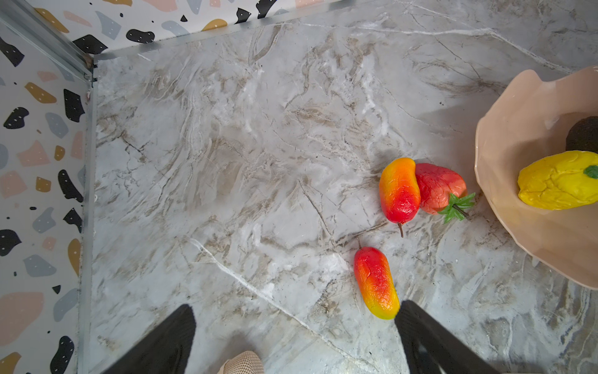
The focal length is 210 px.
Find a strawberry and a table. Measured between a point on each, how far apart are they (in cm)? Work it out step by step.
Strawberry: pixel (436, 188), depth: about 25.6 cm
Table: pixel (226, 145), depth: about 32.9 cm
Offset in the image plane: about 28.8 cm
Depth offset = 32.9 - 25.6 = 7.3 cm
Distance = sqrt(offset in the image plane^2 + depth offset^2) = sqrt(28.8^2 + 7.3^2) = 29.7 cm
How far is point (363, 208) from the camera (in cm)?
29.7
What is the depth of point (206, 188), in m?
0.316
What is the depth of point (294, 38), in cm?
36.7
